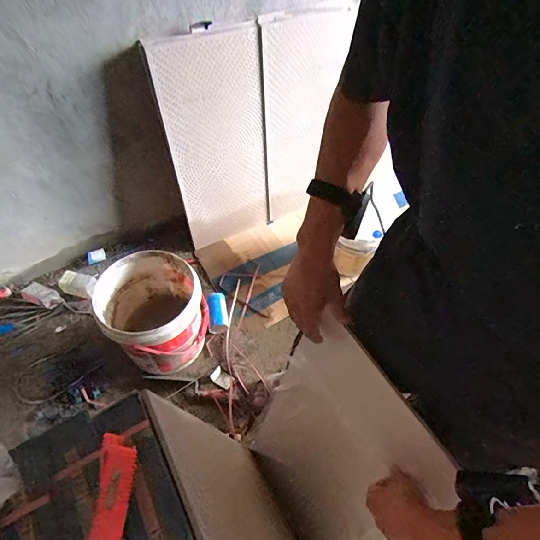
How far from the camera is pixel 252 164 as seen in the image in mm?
1479

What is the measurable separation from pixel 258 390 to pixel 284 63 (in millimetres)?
1162

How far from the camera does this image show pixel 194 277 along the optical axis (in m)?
1.17

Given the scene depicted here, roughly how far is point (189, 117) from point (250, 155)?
0.32 metres

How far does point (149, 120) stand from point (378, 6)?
1.13 metres

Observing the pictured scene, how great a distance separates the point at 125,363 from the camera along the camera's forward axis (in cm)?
129.3

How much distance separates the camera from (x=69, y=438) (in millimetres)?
1130

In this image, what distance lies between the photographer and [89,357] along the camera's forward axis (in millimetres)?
1335

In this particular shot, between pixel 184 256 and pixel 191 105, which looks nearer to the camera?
pixel 191 105

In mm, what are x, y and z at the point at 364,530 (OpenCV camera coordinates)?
(174, 480, 665)

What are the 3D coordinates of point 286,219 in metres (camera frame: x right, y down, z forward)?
(0.080, -0.239, 1.712)

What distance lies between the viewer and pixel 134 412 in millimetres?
1187

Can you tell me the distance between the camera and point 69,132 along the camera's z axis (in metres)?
1.08

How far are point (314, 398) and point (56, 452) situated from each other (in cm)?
89.3

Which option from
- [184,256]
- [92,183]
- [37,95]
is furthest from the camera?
[184,256]

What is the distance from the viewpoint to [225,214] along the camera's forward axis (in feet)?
5.08

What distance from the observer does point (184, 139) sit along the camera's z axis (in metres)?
1.23

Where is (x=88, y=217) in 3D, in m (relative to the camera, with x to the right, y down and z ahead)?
(-0.696, -0.202, 1.385)

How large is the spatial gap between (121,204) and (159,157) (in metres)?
0.24

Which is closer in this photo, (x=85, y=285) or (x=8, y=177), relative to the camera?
(x=8, y=177)

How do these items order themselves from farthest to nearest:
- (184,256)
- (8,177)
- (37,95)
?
(184,256) → (8,177) → (37,95)

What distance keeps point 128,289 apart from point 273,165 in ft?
2.55

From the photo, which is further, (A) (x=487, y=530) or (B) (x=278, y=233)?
(B) (x=278, y=233)
